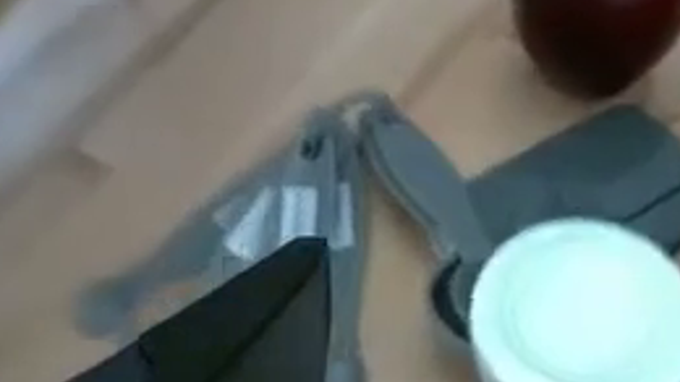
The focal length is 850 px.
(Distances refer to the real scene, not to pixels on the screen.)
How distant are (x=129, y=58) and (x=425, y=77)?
0.145m

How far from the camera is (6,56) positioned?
43.1 centimetres

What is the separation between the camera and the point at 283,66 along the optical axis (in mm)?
395

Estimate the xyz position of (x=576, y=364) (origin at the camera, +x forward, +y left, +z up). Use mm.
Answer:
(166, -47, -34)

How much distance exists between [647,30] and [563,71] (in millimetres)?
38

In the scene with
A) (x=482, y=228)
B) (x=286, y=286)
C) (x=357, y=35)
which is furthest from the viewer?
(x=357, y=35)

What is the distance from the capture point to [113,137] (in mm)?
389

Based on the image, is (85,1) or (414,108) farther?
(85,1)

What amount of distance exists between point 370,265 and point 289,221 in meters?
0.037

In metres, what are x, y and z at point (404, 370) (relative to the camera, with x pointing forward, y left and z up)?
(0.294, -0.023, -0.061)

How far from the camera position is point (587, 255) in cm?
18.0

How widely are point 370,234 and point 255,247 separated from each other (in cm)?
4.4

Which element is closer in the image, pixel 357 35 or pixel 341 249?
pixel 341 249

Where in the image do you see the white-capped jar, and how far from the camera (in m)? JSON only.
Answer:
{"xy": [579, 354], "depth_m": 0.167}

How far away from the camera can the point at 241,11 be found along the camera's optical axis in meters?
0.422

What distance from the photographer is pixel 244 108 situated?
0.386 meters

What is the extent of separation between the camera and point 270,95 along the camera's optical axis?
1.270 ft

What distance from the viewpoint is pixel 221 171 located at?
0.368 metres
